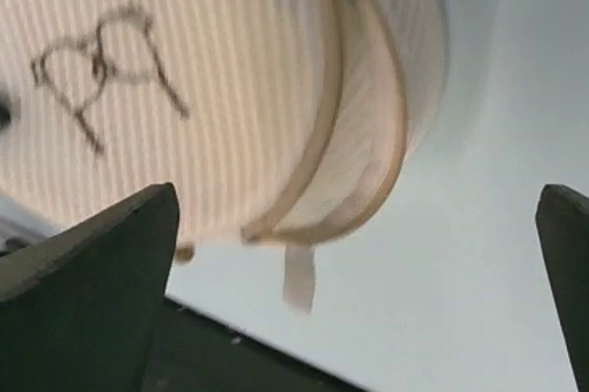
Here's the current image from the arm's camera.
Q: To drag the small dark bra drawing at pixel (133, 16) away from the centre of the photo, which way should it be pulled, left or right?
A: left
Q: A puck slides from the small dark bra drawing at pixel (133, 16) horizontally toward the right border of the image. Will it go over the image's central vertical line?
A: yes
